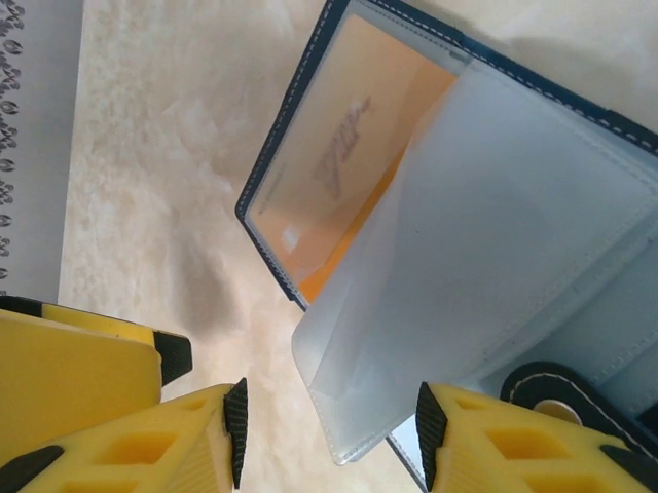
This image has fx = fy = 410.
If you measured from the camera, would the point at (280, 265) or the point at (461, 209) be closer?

The point at (461, 209)

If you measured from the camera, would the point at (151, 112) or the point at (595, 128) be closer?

The point at (595, 128)

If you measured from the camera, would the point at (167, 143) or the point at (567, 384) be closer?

The point at (567, 384)

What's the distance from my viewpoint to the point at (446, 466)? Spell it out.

Seven centimetres

